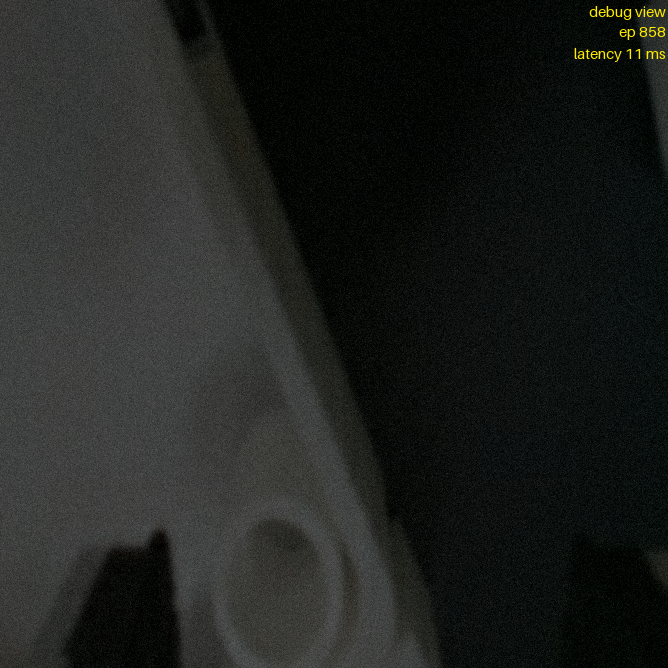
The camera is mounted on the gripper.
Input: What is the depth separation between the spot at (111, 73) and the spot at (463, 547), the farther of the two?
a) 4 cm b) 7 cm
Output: a
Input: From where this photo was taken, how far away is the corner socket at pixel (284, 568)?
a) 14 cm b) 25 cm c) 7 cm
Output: a
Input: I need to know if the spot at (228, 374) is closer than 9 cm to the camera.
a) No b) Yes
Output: a
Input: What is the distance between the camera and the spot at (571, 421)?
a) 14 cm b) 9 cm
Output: a
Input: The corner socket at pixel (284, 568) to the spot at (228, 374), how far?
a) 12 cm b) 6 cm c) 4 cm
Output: c
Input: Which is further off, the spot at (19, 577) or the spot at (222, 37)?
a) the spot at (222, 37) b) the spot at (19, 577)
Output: b
